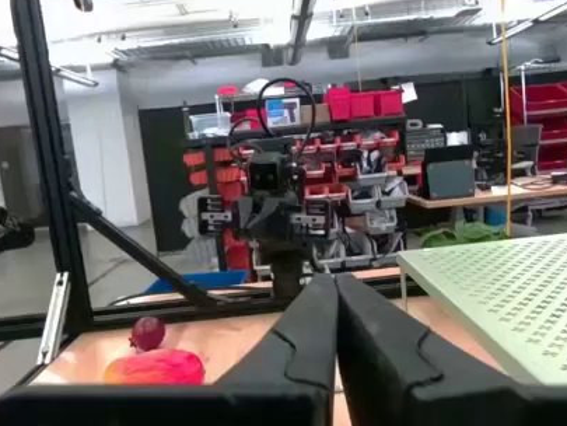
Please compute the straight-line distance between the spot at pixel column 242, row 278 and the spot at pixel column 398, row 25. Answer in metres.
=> 3.65 meters.
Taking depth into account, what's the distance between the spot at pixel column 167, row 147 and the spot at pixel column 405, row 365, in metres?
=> 4.78 meters.
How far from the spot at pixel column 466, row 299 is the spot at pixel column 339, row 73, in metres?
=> 4.94 meters.
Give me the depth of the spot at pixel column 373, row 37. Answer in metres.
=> 4.92 meters.
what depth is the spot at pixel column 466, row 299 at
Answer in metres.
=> 0.33 meters.
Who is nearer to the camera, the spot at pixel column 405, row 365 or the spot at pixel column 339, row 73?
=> The spot at pixel column 405, row 365.
